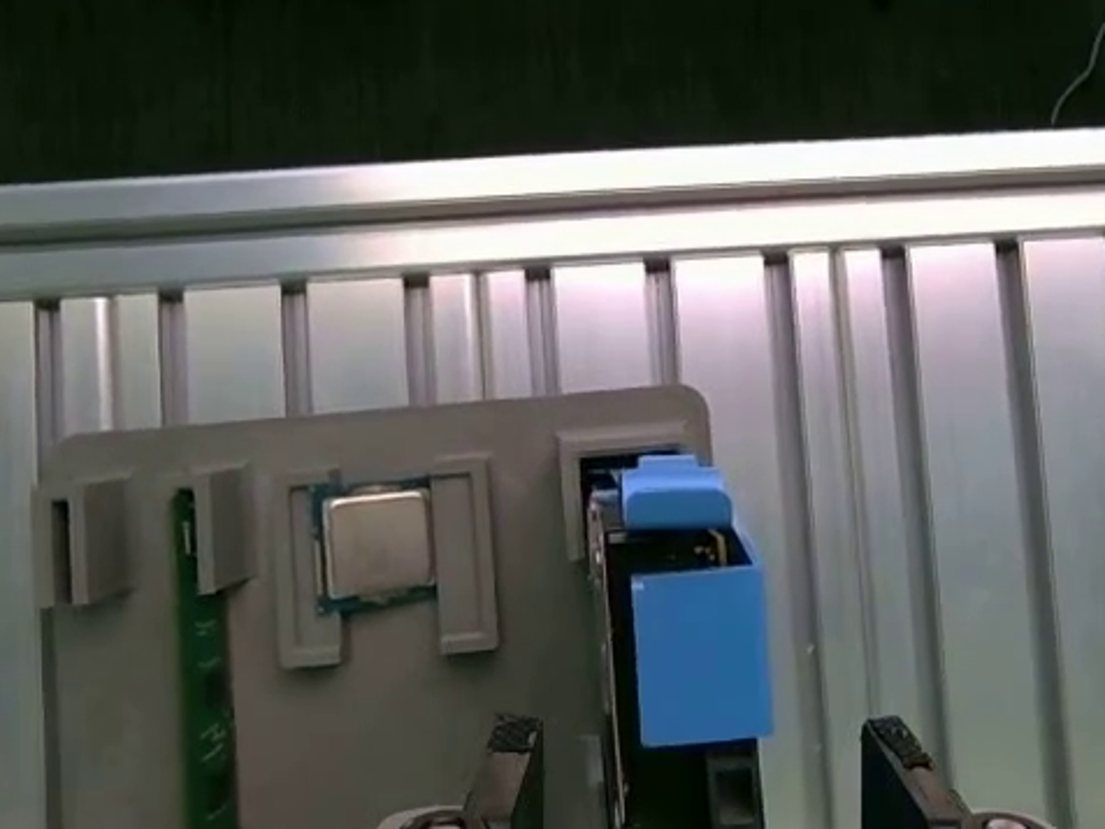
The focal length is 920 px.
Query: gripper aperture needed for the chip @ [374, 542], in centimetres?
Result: That'd be about 3.2 cm.
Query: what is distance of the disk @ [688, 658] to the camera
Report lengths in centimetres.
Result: About 13.9 cm from the camera.
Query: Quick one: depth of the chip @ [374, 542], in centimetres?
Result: It's about 27.6 cm away.
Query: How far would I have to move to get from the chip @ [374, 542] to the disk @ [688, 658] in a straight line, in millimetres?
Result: roughly 163 mm
